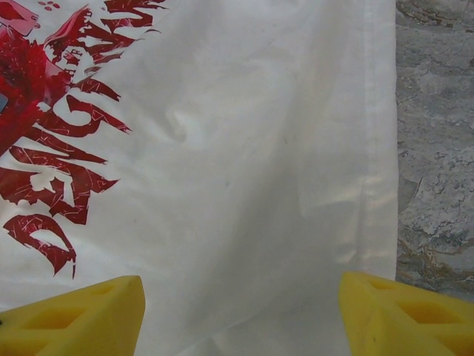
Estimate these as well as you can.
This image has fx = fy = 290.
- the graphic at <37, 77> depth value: 8.2 in
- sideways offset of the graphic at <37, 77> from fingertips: 5.7 in left
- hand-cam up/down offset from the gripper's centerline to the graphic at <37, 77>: 1.9 in up
